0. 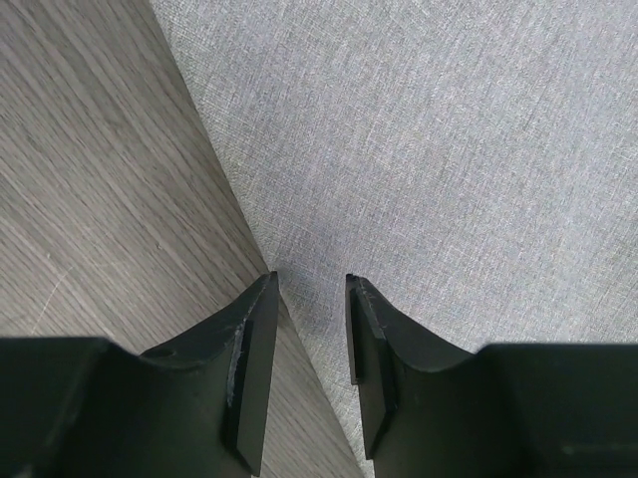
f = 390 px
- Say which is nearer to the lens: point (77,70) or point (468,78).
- Comparing how far point (77,70) and point (468,78) are from the camera, the nearer is point (77,70).
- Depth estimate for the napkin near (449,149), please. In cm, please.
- As far as I can tell, the napkin near (449,149) is 18.7 cm from the camera.
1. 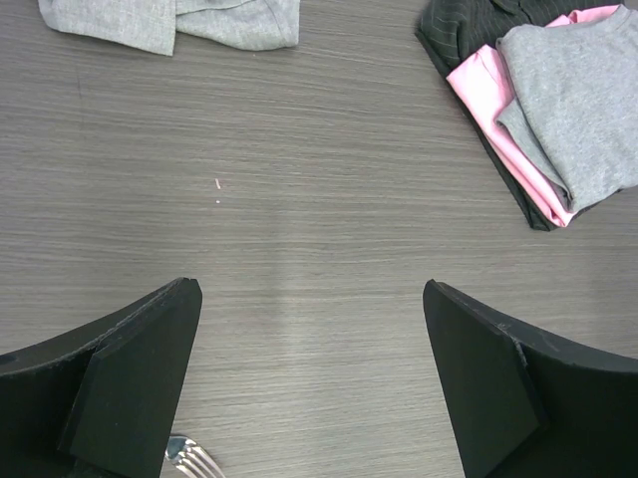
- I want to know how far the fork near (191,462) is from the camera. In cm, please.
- In camera coordinates, the fork near (191,462) has a depth of 32.9 cm.
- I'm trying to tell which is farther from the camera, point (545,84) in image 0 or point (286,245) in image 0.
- Of point (545,84) in image 0 and point (286,245) in image 0, the one sitting further away is point (545,84) in image 0.
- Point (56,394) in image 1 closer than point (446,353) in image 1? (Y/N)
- Y
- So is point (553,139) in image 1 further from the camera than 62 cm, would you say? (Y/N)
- N
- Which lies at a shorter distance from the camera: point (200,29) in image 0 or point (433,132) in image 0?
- Depth-wise, of point (200,29) in image 0 and point (433,132) in image 0, the nearer is point (200,29) in image 0.
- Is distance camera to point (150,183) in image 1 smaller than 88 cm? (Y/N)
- Y
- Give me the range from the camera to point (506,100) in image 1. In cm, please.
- Point (506,100) in image 1 has a depth from the camera of 43.7 cm.
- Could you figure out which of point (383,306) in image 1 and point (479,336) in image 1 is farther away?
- Out of point (383,306) in image 1 and point (479,336) in image 1, the one further from the camera is point (383,306) in image 1.
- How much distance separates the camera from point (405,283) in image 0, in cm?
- Looking through the camera, point (405,283) in image 0 is about 19.0 cm away.
